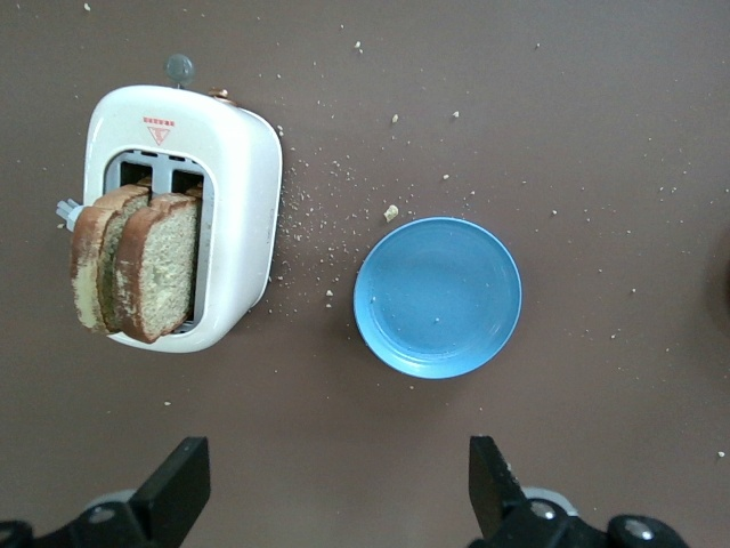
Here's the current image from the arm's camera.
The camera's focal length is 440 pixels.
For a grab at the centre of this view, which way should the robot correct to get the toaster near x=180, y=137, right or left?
left
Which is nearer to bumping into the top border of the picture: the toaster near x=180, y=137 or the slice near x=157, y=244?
the toaster
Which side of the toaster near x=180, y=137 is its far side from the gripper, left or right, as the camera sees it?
left
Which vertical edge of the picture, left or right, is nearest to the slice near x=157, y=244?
left
